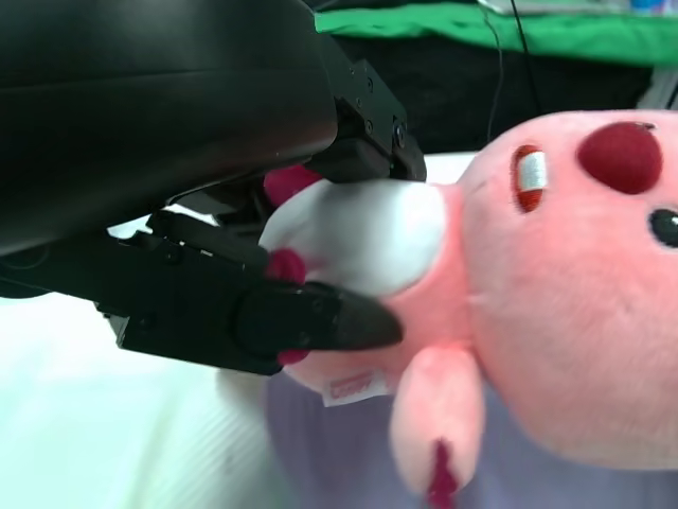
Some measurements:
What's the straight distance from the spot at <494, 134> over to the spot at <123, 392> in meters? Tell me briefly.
Straight line: 0.741 m.
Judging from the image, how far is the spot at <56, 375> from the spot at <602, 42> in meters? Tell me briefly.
It's about 0.857 m.
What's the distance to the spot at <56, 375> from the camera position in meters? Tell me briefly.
That's 0.250 m.
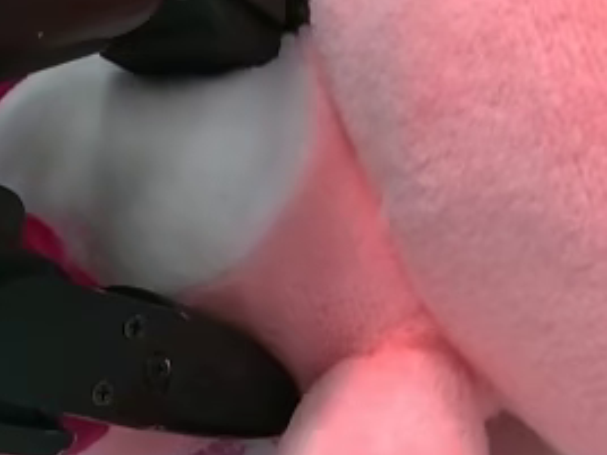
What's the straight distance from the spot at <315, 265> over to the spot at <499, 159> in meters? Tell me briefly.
Straight line: 0.027 m.
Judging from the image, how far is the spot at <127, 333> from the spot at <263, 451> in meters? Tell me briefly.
It's about 0.033 m.
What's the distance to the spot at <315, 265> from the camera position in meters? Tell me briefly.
That's 0.113 m.
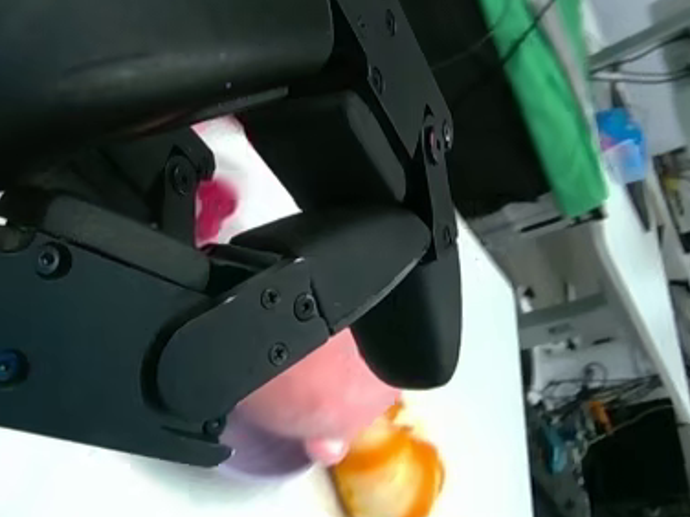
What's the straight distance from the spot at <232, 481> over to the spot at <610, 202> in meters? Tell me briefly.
Straight line: 1.080 m.
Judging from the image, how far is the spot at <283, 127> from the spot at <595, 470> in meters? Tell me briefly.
It's about 2.578 m.
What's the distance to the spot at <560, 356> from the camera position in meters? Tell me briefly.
That's 2.471 m.
